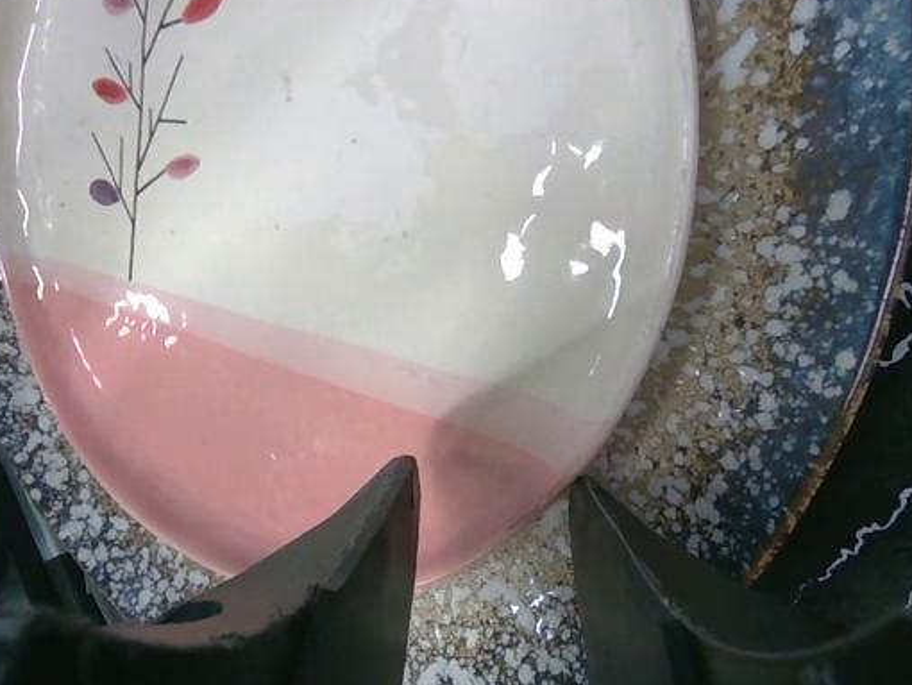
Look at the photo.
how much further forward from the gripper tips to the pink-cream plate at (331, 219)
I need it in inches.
About 2.3 inches, forward only.

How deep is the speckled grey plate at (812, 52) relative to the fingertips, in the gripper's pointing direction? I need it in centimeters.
About 3.8 centimeters along the axis.

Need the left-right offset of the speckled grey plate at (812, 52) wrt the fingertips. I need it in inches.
Maybe 2.2 inches to the right.

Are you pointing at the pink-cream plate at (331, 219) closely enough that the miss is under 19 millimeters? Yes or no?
no

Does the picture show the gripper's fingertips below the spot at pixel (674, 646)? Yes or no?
No.

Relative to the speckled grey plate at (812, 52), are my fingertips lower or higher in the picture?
The fingertips are lower in the picture.

